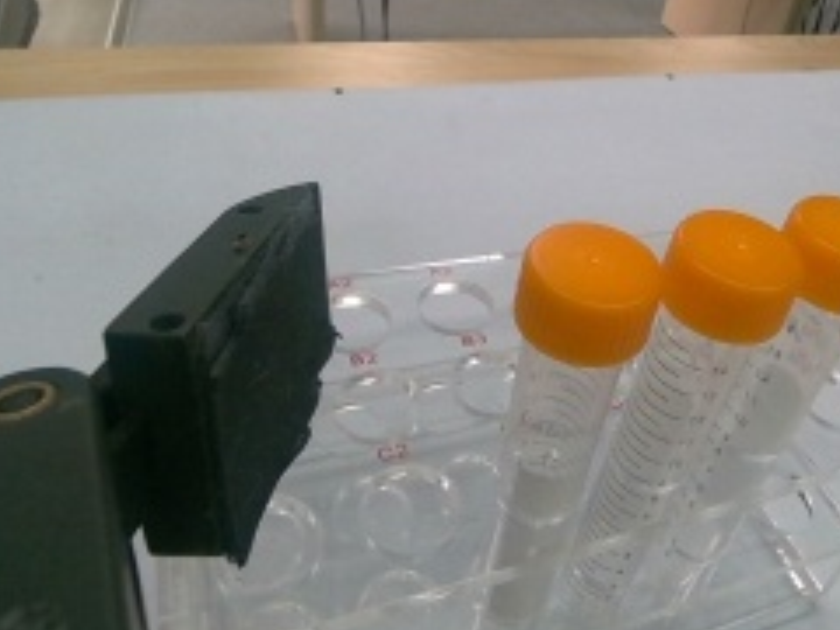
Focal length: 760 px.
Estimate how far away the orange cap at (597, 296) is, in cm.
10.9
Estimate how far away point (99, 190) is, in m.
0.302
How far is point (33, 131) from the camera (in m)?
0.330
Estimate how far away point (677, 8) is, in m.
2.334
